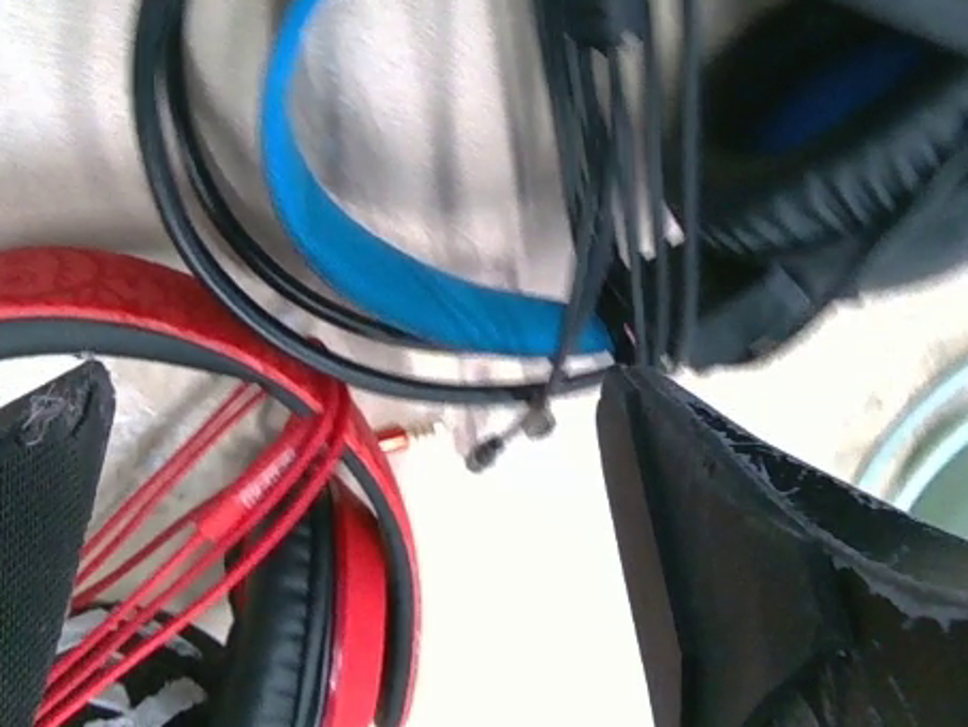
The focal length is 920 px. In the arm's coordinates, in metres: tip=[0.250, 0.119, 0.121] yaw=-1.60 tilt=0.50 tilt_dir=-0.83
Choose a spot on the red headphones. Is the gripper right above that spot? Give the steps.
Red headphones: pixel (313, 674)
Spot straight below the gripper: (265, 186)
Error right in the image ≈ -0.006 m (as if seen from straight overhead; perspective puts the point's pixel right of the landing spot)
Error up in the image ≈ -0.117 m
Image right, in the arm's axes = (cos(yaw), sin(yaw)) = (cos(-1.60), sin(-1.60)) = (-0.029, -1.000)
Image up, in the arm's axes = (-sin(yaw), cos(yaw)) = (1.000, -0.029)
Move = error right × image right + error up × image up = -0.006 × (-0.029, -1.000) + (-0.117) × (1.000, -0.029) = (-0.117, 0.009) m
New position = tip + move = (0.250, 0.119) + (-0.117, 0.009) = (0.133, 0.128) m
Length of the move = √((-0.117)² + 0.009²) = 0.117 m
Lined up (within 0.02 m)? 0.117 ≥ 0.02, so no
